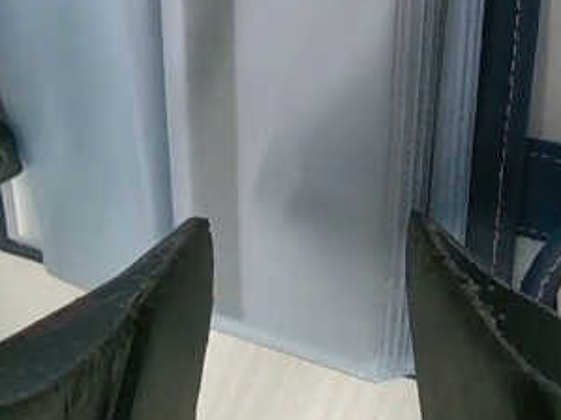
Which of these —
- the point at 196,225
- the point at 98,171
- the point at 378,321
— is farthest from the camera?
the point at 98,171

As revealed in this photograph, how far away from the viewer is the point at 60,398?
0.223 feet

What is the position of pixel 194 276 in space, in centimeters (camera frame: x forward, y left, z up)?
(12.7, 1.4, -1.1)

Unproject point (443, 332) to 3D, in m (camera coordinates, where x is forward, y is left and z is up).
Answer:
(0.105, -0.023, -0.017)

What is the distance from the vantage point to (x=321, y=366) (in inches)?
7.61

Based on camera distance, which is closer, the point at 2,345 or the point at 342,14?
the point at 2,345

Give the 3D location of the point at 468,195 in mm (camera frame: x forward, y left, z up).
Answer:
(148, -38, 3)

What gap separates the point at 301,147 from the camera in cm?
15.5

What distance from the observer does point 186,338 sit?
0.389 feet

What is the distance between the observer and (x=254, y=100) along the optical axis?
156 millimetres

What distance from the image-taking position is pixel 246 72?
6.09 inches

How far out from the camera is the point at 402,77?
0.137 m

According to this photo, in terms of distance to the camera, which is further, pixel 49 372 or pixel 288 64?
pixel 288 64

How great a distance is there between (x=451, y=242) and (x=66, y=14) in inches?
4.32

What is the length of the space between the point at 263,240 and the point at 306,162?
2.5 cm

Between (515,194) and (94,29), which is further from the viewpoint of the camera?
(94,29)

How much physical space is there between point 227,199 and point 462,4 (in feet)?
0.231

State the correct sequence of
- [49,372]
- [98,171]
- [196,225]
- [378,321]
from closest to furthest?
1. [49,372]
2. [196,225]
3. [378,321]
4. [98,171]

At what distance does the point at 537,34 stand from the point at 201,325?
0.082 metres

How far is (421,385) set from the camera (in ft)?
0.413

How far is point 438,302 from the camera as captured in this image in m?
0.110

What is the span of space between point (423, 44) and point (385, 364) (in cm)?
7.4
